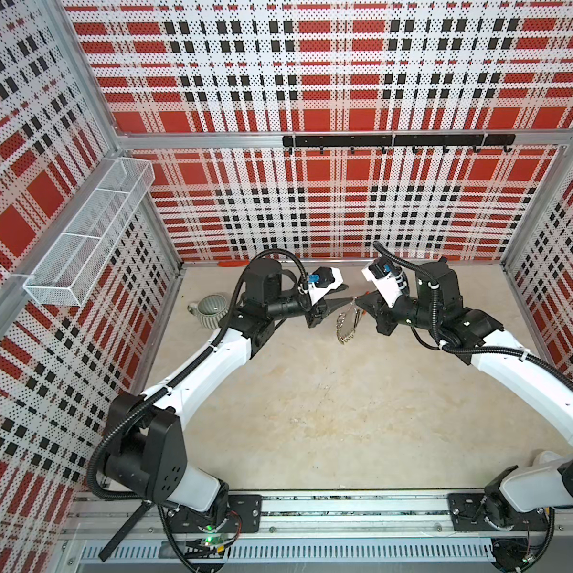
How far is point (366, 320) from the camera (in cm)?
109.0
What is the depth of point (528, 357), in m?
0.504
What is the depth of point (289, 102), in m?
0.870
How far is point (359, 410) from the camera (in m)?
0.902
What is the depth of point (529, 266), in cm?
117.0
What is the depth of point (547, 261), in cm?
107.4
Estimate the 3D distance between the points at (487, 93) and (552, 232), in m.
0.458
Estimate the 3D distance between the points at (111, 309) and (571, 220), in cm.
127.0
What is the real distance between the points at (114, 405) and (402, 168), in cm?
91.3
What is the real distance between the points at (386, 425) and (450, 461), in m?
0.165
